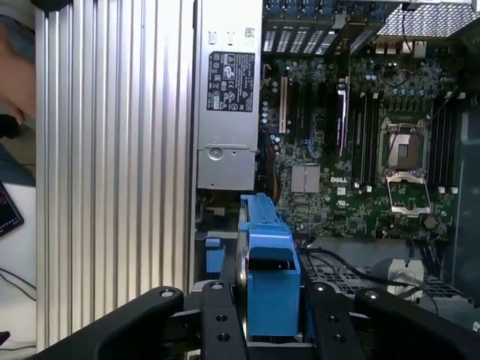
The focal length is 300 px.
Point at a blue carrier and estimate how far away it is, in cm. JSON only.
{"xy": [267, 277], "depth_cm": 11.9}
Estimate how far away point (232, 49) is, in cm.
32.1
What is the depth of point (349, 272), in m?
0.479
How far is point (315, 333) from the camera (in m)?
0.091
